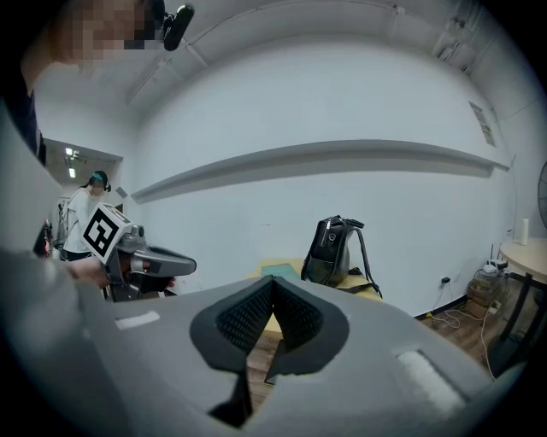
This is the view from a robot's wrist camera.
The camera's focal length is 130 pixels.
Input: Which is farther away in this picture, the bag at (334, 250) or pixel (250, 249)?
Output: Pixel (250, 249)
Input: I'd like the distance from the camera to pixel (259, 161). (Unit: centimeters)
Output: 90.4 cm
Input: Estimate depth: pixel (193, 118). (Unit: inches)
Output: 35.9 in
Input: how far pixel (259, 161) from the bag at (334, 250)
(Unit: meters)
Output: 0.776 m
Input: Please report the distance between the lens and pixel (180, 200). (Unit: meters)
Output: 1.170 m
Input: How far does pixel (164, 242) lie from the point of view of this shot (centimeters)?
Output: 130.0 cm
